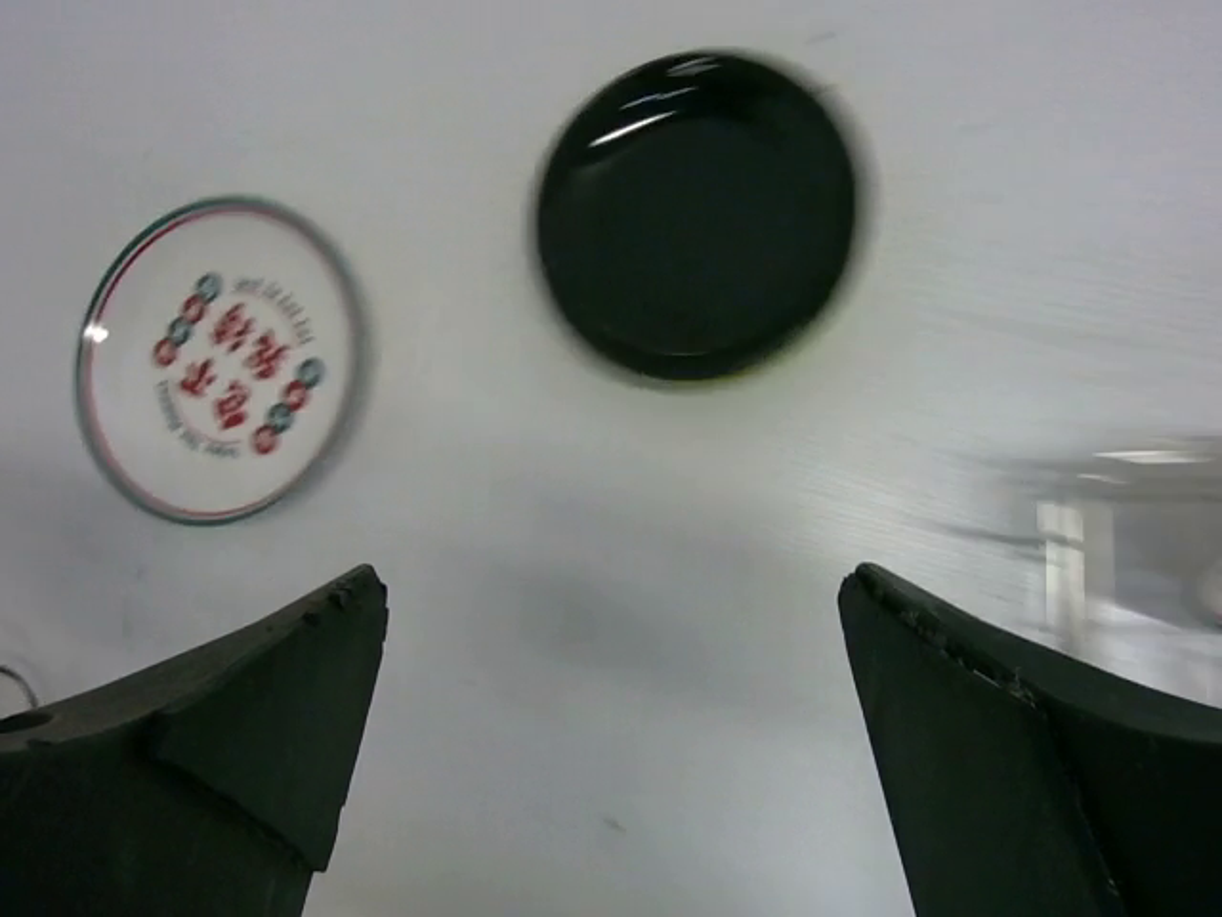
Input: What distance is the dark plate from the camera at in inches?
Output: About 13.5 in
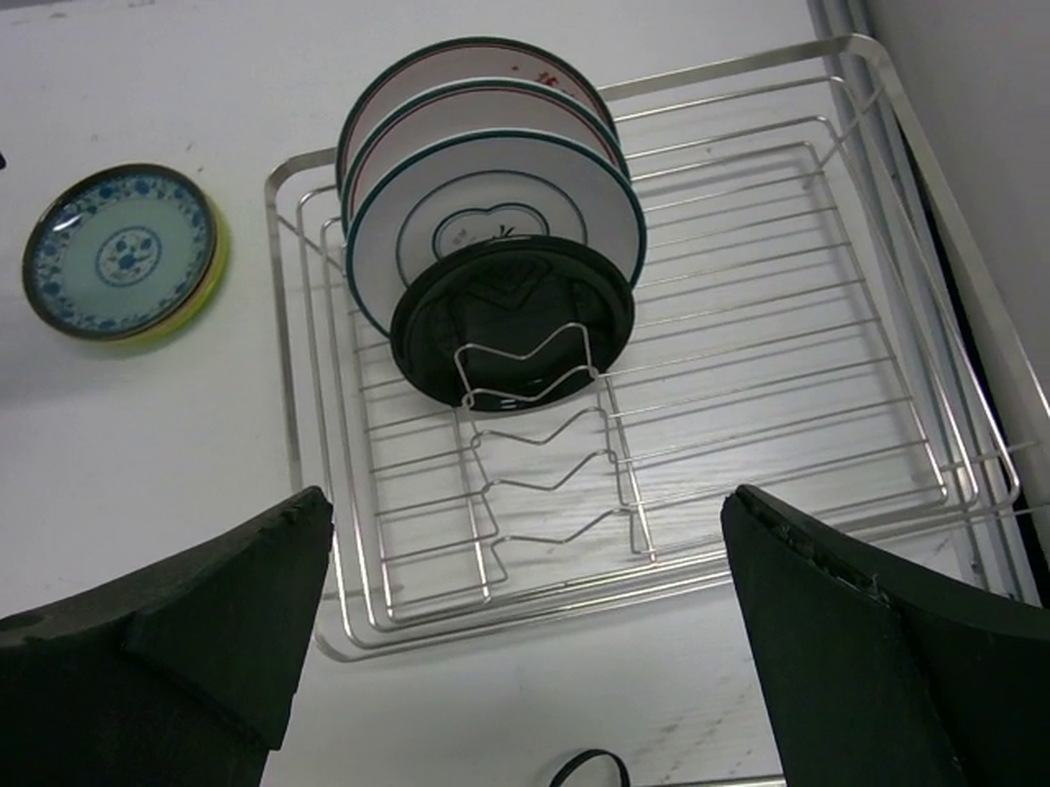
Input: What distance is the dish rack from the camera at in inches?
Output: About 18.0 in
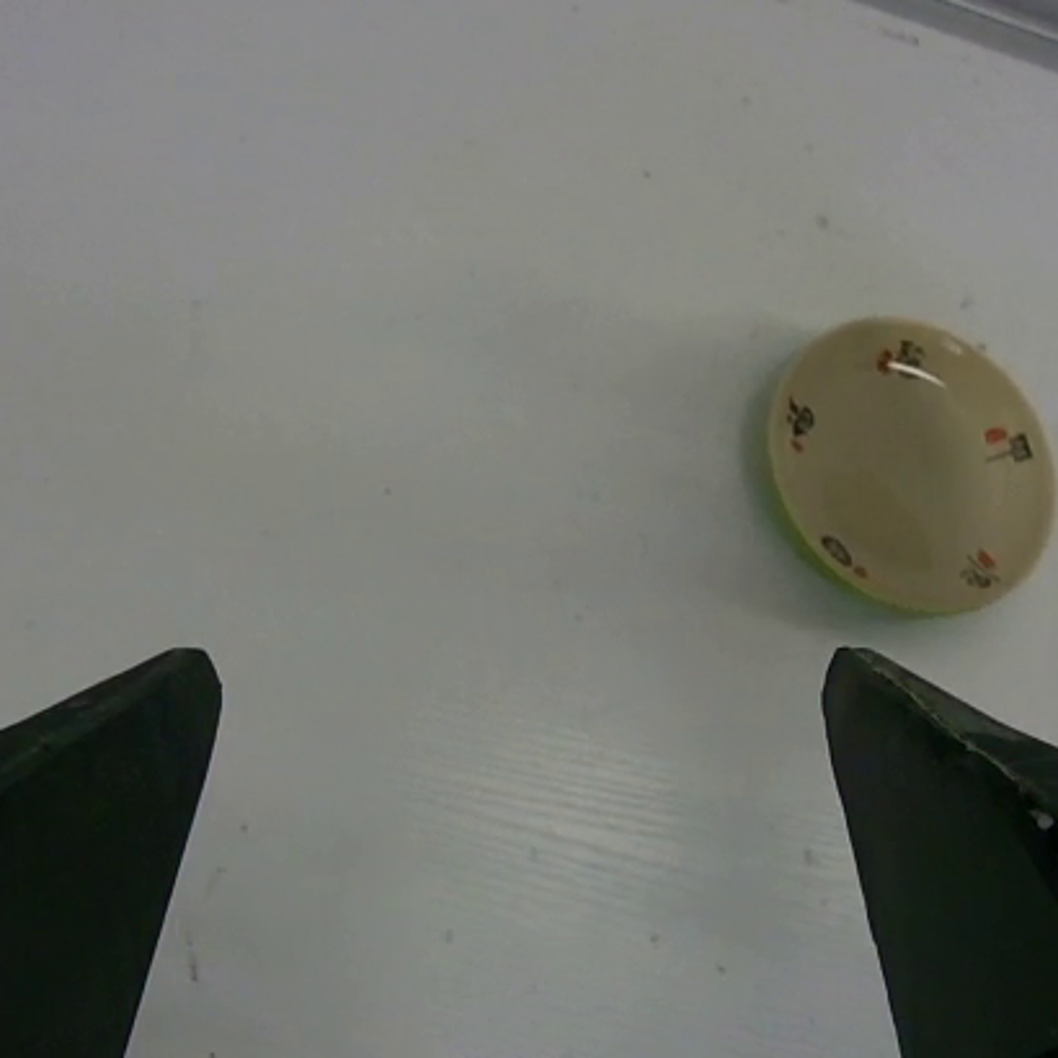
Input: What distance is the tan plate at (912, 463) from the camera at in inches?
Output: About 19.6 in
